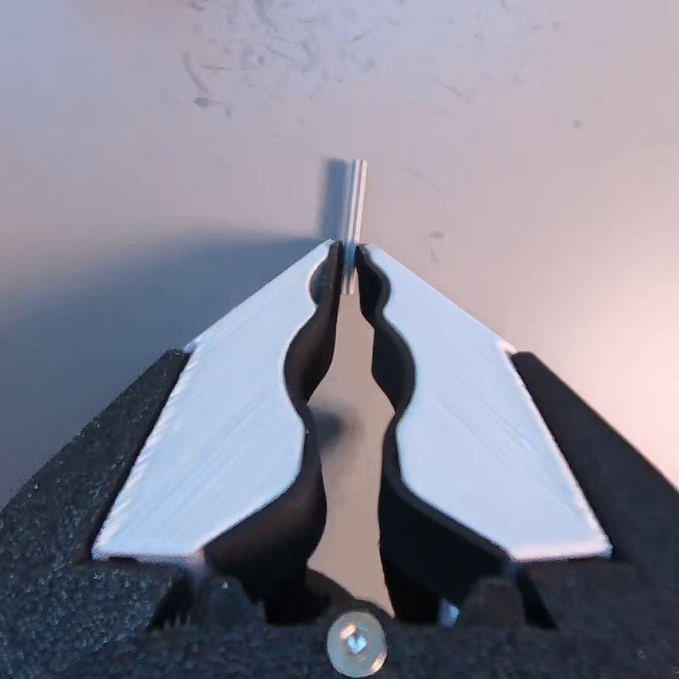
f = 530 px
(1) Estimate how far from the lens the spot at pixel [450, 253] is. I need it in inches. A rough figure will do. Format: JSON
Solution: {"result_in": 6}
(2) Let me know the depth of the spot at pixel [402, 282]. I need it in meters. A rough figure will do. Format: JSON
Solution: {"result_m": 0.12}
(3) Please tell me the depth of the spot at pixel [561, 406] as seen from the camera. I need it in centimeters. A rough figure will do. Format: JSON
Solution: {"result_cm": 8}
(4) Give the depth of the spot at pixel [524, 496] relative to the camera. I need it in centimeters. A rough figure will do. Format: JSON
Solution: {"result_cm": 7}
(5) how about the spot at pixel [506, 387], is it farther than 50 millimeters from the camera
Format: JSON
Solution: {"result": true}
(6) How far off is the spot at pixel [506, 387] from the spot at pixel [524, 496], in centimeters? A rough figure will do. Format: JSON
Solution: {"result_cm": 2}
